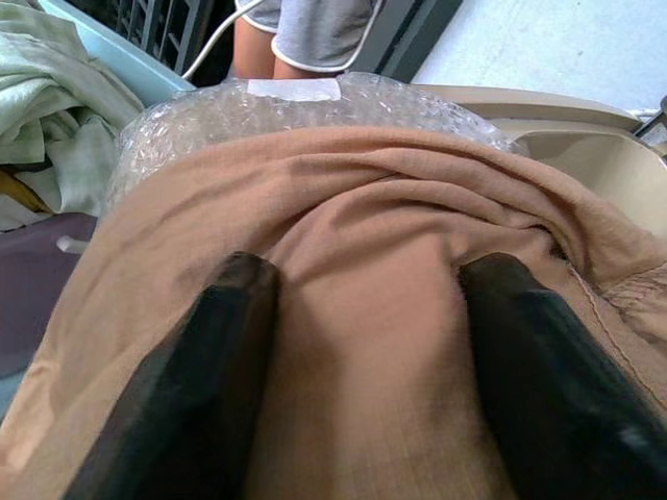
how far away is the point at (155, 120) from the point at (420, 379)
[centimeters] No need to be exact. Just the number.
14
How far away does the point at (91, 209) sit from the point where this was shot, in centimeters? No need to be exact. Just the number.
34
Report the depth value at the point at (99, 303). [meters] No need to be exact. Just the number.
0.11
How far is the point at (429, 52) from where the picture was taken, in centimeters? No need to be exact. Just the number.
69
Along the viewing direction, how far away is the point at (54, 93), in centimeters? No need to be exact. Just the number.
29
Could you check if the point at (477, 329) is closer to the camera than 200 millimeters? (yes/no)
yes
